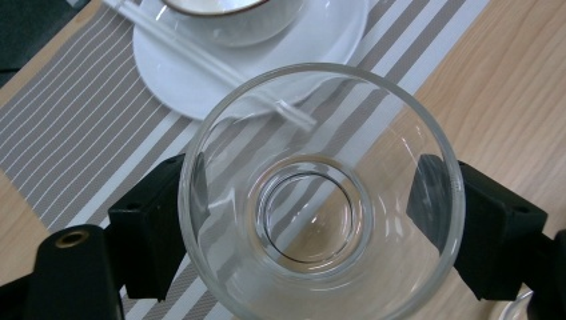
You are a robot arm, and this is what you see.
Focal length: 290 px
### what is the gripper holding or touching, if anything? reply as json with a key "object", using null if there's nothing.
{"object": "clear glass bowl"}

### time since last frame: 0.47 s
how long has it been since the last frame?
0.47 s

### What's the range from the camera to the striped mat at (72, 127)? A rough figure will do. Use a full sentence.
From the lens, the striped mat at (72, 127) is about 10 inches away.

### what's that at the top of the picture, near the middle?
it's a white plate with a white dish sitting on it.

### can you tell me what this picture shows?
a clear glass bowl sits between two black gripper jaws over a wooden table with a grey and white striped mat, and there's a white plate with a white dish on it at the top.

